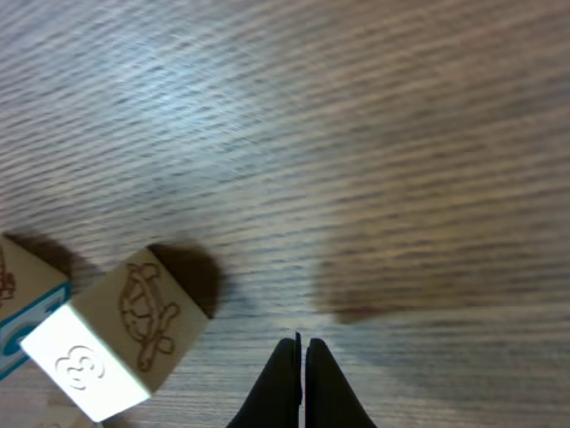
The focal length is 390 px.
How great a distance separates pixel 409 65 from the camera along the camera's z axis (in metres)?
0.073

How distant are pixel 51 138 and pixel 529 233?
4.88 inches

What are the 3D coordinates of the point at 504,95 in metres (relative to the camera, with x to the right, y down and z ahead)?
(0.040, -0.022, 0.070)

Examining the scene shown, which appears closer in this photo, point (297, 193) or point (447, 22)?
point (447, 22)

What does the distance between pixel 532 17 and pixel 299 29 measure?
0.136 feet

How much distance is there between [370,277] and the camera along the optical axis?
0.094 meters

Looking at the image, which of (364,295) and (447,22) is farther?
(364,295)

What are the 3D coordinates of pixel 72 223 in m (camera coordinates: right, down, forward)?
(-0.066, 0.003, 0.124)

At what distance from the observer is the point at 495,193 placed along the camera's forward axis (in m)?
0.077

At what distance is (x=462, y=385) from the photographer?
9.7 centimetres

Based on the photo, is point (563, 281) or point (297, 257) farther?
point (297, 257)

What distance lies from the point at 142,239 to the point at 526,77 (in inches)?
4.03

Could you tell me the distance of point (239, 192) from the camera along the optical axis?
98 mm

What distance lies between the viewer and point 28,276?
127 mm

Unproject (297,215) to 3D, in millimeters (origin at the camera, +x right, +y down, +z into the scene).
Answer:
(3, 0, 94)

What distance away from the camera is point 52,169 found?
0.385 ft

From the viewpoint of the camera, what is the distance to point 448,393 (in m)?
0.100

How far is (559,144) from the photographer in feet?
0.227

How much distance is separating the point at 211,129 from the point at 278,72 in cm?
2.2

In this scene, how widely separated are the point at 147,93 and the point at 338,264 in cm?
6.2

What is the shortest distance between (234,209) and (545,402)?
0.089 meters
